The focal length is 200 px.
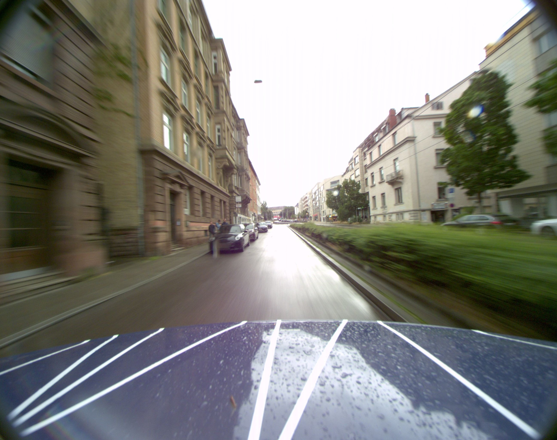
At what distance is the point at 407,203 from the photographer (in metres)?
26.2

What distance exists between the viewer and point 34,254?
475 cm

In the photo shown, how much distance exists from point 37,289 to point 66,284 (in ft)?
1.52

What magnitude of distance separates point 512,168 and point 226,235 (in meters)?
22.0

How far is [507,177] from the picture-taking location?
14737 millimetres

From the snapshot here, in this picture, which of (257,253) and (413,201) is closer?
(257,253)

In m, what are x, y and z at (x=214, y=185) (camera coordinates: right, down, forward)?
(-5.52, -3.10, 16.74)

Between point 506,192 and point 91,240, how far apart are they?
29.4 meters

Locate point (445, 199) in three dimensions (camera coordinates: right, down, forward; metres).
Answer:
(21.04, -2.94, 24.82)

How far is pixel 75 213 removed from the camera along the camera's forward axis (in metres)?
5.25

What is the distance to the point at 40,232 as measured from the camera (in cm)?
491

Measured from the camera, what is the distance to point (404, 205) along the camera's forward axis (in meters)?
26.9

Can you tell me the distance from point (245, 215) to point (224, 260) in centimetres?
2189

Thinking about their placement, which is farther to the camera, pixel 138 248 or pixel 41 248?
pixel 138 248

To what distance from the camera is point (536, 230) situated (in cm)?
1058

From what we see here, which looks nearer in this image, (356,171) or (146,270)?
(146,270)

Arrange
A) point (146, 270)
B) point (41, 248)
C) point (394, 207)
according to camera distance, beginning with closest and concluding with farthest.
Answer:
point (41, 248)
point (146, 270)
point (394, 207)

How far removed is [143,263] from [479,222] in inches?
796

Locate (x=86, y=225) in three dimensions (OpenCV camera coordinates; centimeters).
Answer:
(-563, 10, 569)

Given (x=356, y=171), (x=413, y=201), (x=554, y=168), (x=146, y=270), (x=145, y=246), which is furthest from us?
(x=356, y=171)

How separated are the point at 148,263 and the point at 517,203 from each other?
28966mm

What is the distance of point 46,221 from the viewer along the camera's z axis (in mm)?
5011

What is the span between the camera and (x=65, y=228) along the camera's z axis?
16.6ft
